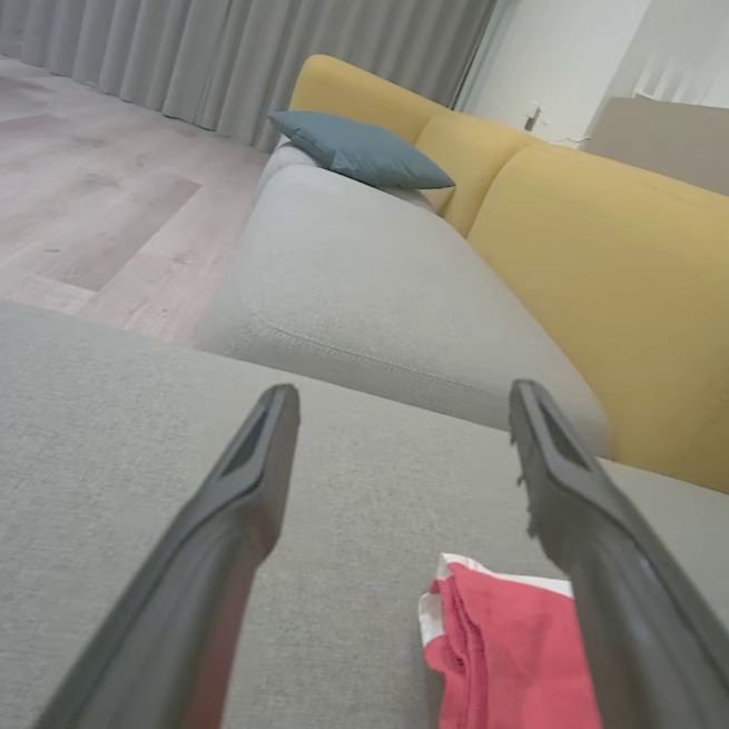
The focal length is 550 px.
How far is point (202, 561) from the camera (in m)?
0.067
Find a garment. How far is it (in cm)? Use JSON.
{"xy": [508, 651], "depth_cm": 22.4}
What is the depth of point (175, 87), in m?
3.304
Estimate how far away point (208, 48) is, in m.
3.248
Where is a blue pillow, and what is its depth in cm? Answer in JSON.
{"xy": [361, 151], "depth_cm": 163.6}
